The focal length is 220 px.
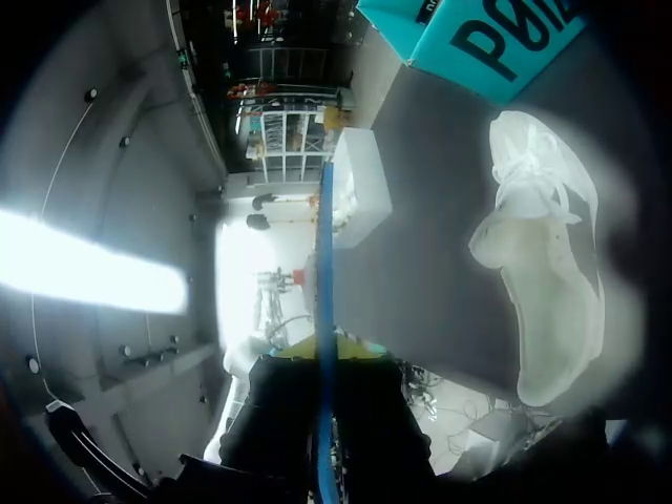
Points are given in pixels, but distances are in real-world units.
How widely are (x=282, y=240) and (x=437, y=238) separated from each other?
4.85m

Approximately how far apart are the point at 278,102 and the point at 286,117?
343mm

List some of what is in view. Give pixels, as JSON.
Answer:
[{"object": "insole", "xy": [322, 273]}, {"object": "shoe", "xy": [546, 263]}]

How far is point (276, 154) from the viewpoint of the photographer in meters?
3.93

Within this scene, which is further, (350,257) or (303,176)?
(303,176)

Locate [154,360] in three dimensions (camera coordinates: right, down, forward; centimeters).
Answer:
(-253.1, 154.9, 220.8)

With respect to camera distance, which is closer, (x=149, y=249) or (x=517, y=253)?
(x=517, y=253)

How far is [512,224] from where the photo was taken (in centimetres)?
11.5

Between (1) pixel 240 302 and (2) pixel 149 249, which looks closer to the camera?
(2) pixel 149 249

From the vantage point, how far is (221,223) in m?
4.85

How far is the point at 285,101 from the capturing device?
2.74 m

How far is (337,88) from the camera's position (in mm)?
2870

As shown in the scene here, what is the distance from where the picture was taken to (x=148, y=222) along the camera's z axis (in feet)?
8.31

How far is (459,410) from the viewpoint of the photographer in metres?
1.06

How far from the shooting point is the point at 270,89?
2.68 meters

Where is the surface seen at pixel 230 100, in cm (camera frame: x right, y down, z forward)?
(-155.3, -244.4, 263.5)

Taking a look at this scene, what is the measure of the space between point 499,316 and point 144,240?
3727mm

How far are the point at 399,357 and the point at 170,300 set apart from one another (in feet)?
7.70
